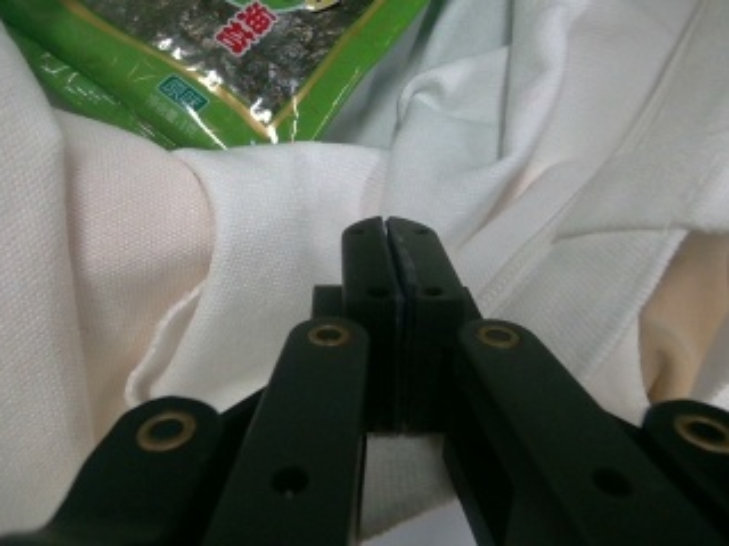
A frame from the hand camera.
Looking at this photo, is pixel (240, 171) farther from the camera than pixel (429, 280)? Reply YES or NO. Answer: YES
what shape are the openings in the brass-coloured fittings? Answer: They're round.
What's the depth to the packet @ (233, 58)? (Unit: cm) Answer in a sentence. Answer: It's roughly 14.0cm from the lens.
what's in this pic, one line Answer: A closed black gripper in front of rumpled white fabric, with a shiny green packet at the top left.
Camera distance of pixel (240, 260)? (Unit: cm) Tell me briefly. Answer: Depth: 10.2cm.
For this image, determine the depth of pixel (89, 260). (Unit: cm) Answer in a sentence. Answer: It's 9.5cm away.
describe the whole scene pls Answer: Black gripper jaws come up from the bottom edge and meet near the middle of the frame. Behind them is a heap of creased white cloth with visible seams and folds. A glossy green packet with a dark printed area and red lettering is partly in view at the top left.
